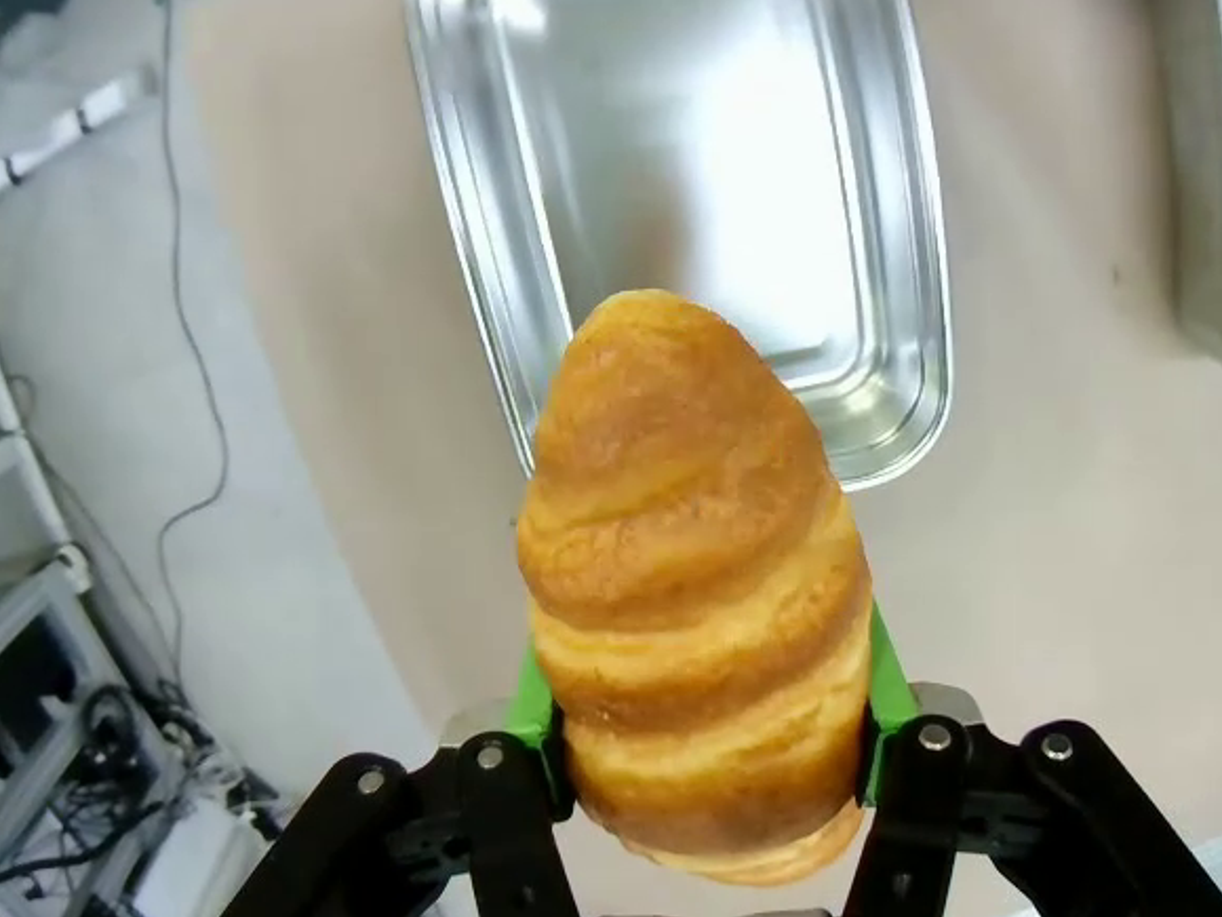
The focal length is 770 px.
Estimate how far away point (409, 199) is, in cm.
24.3
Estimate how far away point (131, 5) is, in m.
0.940
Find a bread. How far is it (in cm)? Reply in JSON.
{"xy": [694, 587], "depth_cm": 9.8}
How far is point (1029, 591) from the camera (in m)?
0.302
